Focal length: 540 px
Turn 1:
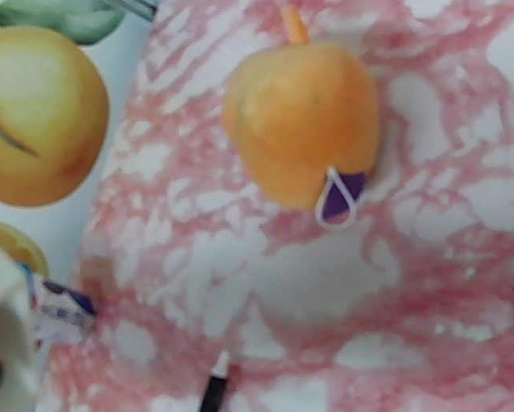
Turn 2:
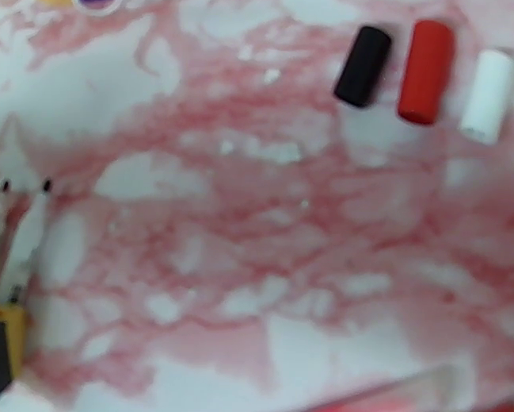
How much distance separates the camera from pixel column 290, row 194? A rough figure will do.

21 cm

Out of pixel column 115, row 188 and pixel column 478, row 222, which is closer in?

Pixel column 478, row 222

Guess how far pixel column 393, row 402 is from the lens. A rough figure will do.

17 cm

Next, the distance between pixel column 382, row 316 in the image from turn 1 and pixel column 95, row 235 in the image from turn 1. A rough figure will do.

45 cm

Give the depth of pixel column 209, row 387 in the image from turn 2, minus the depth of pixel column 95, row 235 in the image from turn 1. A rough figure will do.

-46 cm

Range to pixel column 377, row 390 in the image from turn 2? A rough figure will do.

18 cm

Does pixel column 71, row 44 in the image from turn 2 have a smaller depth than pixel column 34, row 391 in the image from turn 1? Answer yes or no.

No

